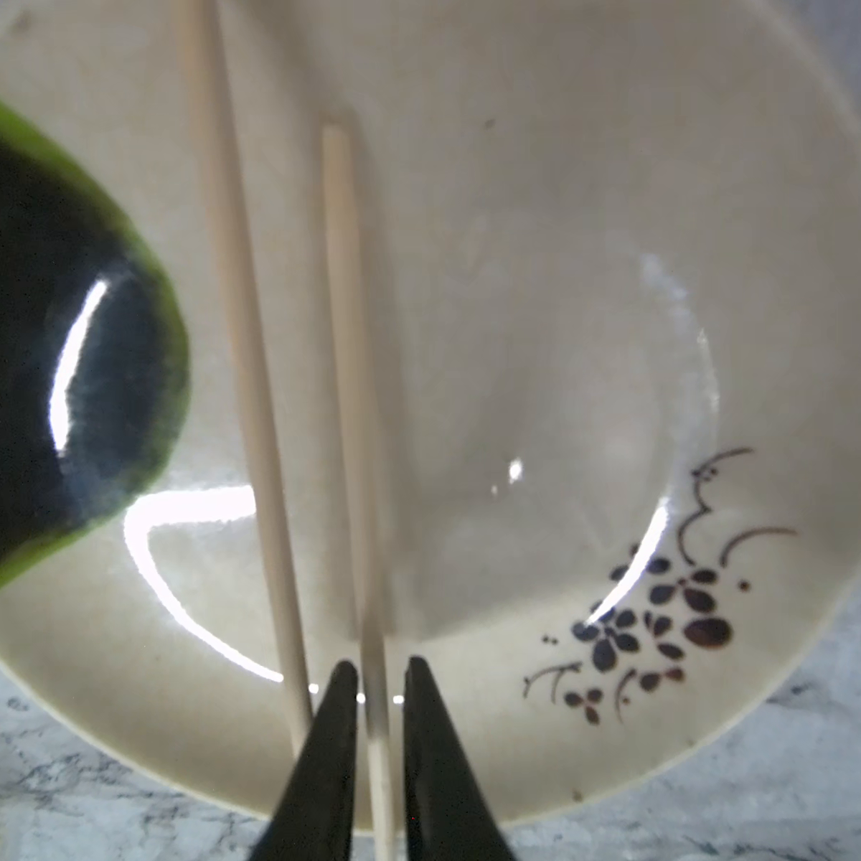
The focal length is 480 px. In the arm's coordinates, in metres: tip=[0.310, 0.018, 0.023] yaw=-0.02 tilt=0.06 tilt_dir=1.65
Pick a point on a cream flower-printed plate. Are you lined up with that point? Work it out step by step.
Cream flower-printed plate: pixel (640, 261)
Going straight down, the gripper lands at: (385, 649)
Gap right in the image: about 0.037 m
Gap up in the image: about 0.076 m
Image right, in the arm's axes = (cos(yaw), sin(yaw)) = (cos(-0.02), sin(-0.02)) = (1.000, -0.020)
Image up, in the arm's axes = (-sin(yaw), cos(yaw)) = (0.020, 1.000)
Move = gap right * image right + gap up * image up = 0.037 * (1.000, -0.020) + 0.076 * (0.020, 1.000) = (0.039, 0.075) m
New position = tip + move = (0.310, 0.018) + (0.039, 0.075) = (0.349, 0.093) m
Length of the move = sqrt(0.039^2 + 0.075^2) = 0.085 m
Lined up (within 0.02 m)? 0.085 >= 0.02, so no
